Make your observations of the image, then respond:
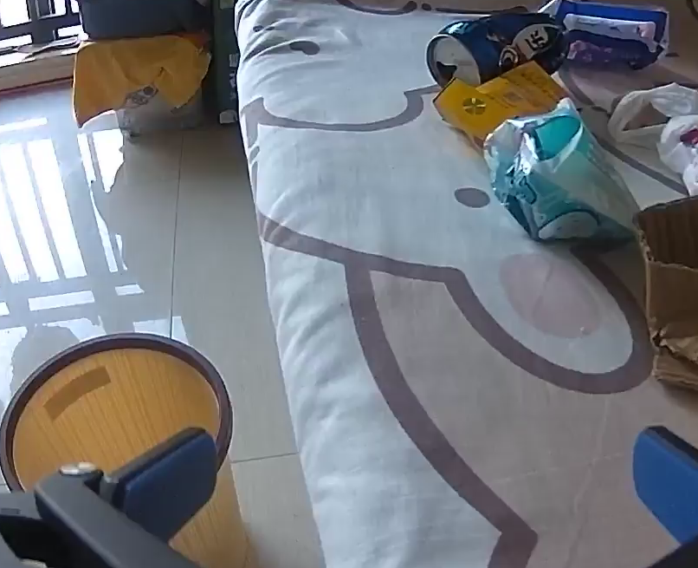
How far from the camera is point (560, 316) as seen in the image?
28.0 cm

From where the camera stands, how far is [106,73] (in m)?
1.427

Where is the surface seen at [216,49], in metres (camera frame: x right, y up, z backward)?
(-0.338, 0.573, -1.505)

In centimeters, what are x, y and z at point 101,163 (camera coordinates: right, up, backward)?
(-63.1, 29.8, -153.1)

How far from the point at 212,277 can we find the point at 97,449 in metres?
0.500

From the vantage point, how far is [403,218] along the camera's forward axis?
1.108 ft

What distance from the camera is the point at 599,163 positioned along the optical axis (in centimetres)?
28.9

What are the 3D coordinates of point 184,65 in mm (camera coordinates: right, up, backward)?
(-405, 516, -1451)

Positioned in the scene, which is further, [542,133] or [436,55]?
[436,55]

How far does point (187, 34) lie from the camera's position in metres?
1.445

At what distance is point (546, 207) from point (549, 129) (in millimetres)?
38

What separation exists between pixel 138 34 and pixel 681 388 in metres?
1.488

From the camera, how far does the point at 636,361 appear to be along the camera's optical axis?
0.258 metres

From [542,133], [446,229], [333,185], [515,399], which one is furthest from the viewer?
[333,185]

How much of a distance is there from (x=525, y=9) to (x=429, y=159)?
39.3cm

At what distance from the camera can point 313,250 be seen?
318 mm

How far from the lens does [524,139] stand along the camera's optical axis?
0.301m

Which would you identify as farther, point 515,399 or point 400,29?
point 400,29

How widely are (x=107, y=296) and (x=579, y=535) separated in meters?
1.084

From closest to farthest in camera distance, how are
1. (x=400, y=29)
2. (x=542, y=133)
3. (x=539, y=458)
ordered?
1. (x=539, y=458)
2. (x=542, y=133)
3. (x=400, y=29)

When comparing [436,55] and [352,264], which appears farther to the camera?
[436,55]

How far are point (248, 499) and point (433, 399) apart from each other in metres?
0.643

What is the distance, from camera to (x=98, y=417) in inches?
28.20
